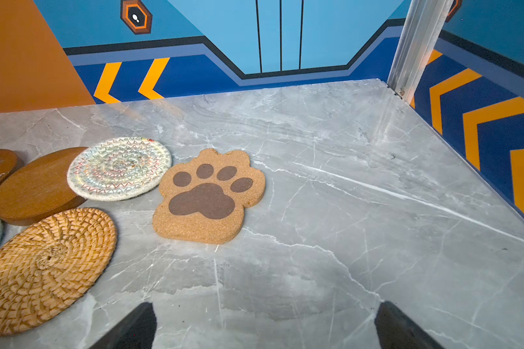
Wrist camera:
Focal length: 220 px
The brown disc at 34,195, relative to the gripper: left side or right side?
I'm going with left.
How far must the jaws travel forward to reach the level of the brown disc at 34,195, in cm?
About 15.0 centimeters along the axis.
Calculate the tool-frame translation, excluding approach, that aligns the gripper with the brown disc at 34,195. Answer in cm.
Go 25.2 centimeters to the left and 2.6 centimeters down.
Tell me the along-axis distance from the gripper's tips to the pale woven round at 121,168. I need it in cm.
Roughly 18.0 centimeters ahead of the tips.
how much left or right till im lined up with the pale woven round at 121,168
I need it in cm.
From here, 17.0 centimeters to the left.
